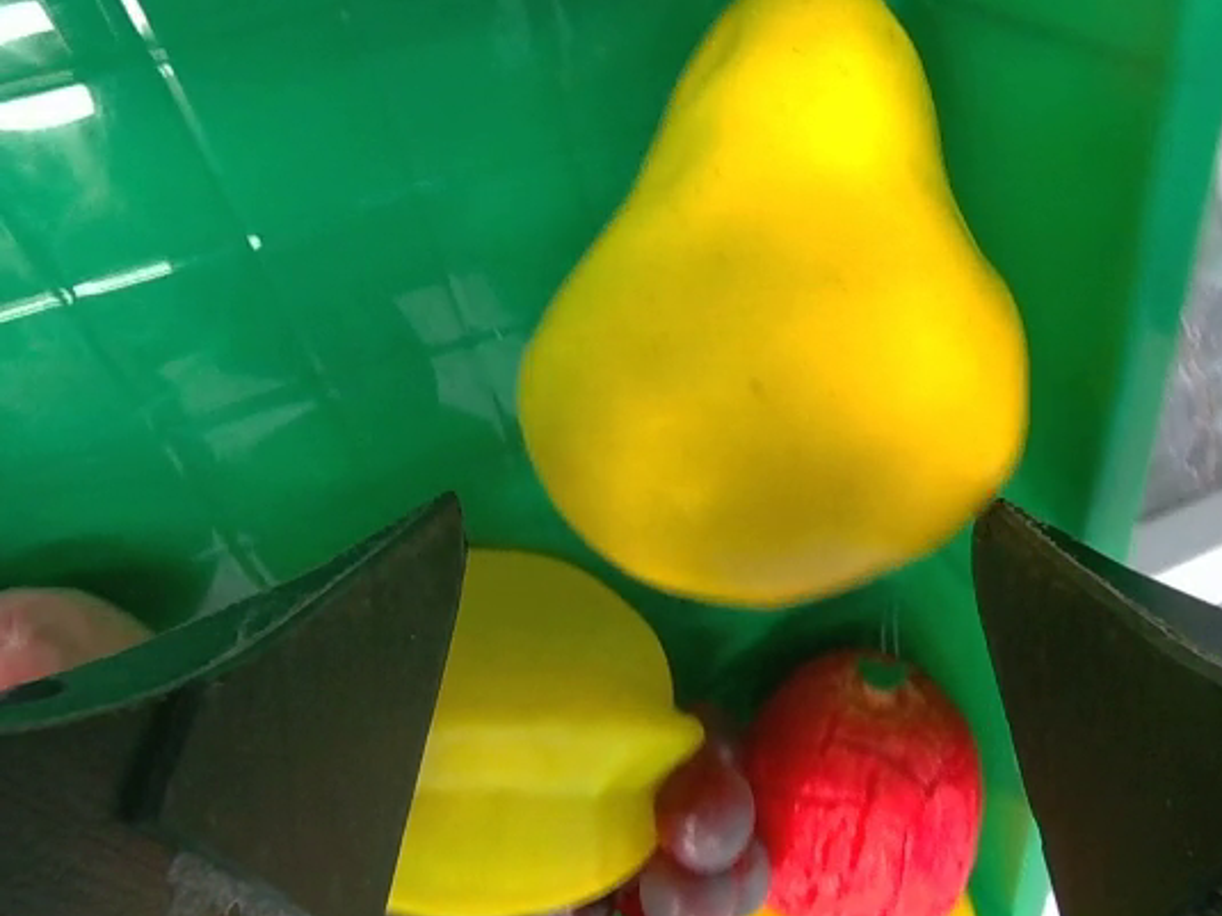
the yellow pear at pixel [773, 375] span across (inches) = 2.5
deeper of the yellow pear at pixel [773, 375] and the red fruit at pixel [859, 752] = red fruit
